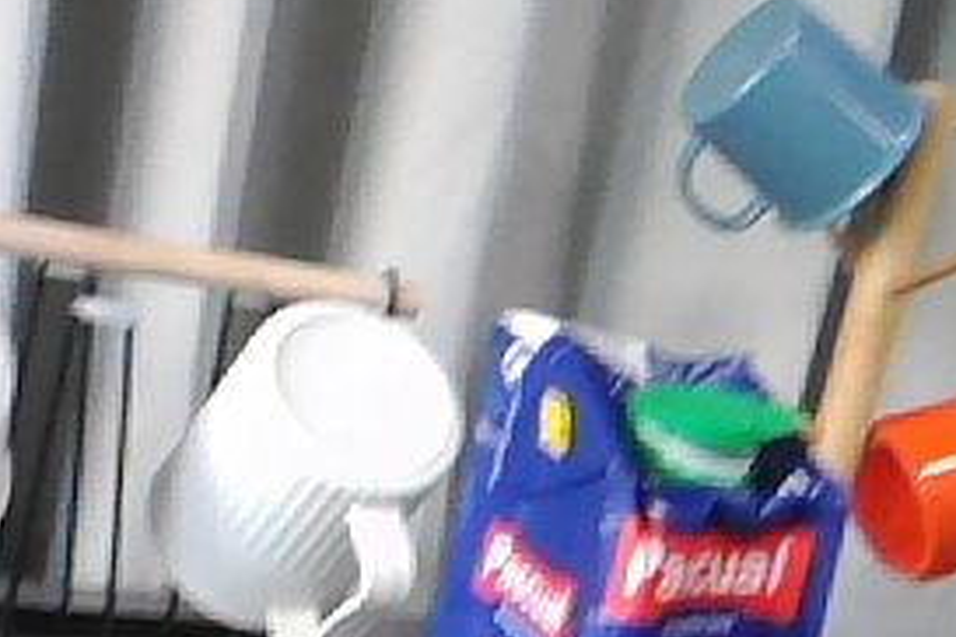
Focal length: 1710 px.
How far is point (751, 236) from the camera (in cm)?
81.0
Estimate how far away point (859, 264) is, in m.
0.72
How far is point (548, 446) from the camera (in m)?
0.37
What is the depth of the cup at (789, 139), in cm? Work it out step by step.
Physical size ≈ 8.2 cm
Edge pixels: (699, 68), (863, 198)
Size in the image = sqrt((863 - 699)^2 + (198 - 68)^2) = 209 px
Distance from the camera = focal length * physical size / size in the image = 1710 * 8.2 / 209 = 67.1 cm
